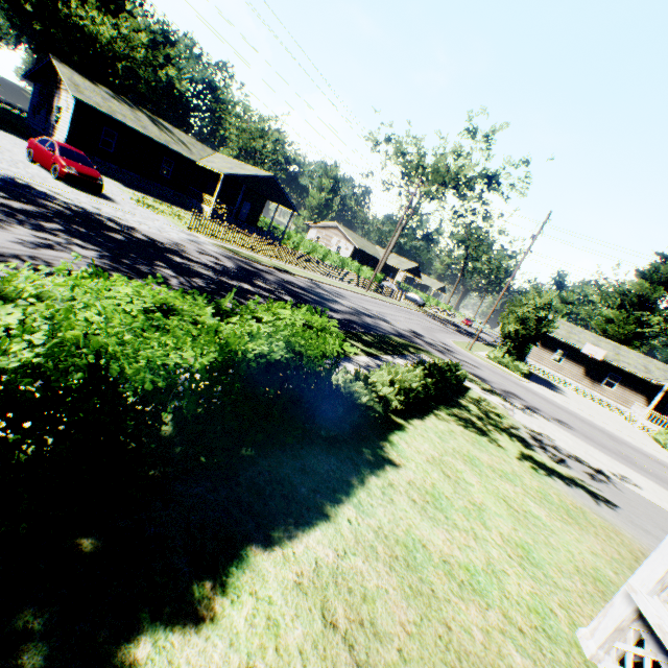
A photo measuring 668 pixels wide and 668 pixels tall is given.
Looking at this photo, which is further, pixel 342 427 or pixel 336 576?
pixel 342 427

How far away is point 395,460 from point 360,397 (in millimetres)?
1255

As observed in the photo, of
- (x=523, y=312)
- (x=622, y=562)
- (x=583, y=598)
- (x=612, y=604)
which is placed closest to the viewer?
(x=612, y=604)

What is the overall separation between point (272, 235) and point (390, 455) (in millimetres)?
36192

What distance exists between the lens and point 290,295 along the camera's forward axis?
15.5 m

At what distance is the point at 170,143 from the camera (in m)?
30.7

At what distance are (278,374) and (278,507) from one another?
1518mm

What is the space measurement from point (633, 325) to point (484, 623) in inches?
2028

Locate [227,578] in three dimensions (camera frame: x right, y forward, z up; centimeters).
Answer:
(-91, 283, -208)

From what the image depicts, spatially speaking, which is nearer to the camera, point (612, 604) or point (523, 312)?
point (612, 604)

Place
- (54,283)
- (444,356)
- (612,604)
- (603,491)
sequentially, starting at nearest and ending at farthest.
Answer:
1. (54,283)
2. (612,604)
3. (603,491)
4. (444,356)

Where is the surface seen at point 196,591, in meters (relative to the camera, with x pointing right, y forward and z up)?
(-1.09, 2.64, -2.04)

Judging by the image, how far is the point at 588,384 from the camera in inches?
1371

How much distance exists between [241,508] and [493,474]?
586 centimetres

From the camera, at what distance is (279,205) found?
3725 centimetres

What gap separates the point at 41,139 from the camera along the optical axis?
1716cm

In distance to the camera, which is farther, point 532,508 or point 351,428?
point 532,508

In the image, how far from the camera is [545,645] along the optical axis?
12.0 feet

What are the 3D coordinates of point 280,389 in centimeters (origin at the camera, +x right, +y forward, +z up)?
(-65, 401, -67)

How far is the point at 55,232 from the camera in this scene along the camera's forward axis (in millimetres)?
9055

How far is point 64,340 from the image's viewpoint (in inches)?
81.1

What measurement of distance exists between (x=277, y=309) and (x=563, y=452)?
1183 cm

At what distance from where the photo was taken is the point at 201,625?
2.45m
